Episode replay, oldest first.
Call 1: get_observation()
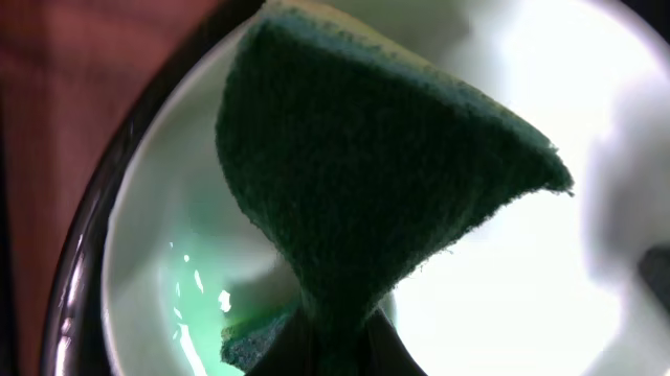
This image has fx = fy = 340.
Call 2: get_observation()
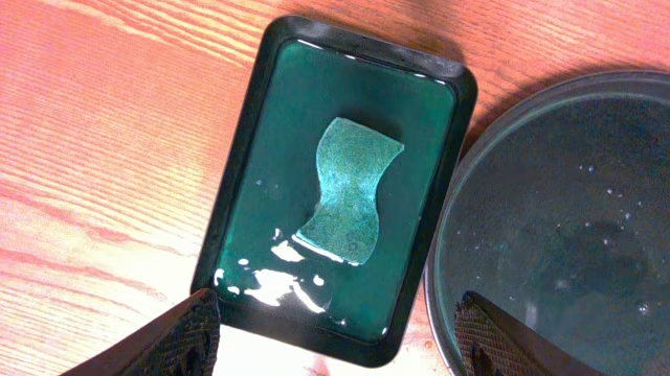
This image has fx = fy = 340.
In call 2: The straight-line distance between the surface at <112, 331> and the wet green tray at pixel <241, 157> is 217 millimetres.
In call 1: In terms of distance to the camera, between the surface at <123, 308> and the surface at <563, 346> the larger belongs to the surface at <563, 346>.
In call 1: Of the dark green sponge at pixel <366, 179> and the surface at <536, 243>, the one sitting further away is the surface at <536, 243>.
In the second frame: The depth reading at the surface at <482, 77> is 322 millimetres.
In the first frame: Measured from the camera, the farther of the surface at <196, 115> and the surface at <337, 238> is the surface at <196, 115>.
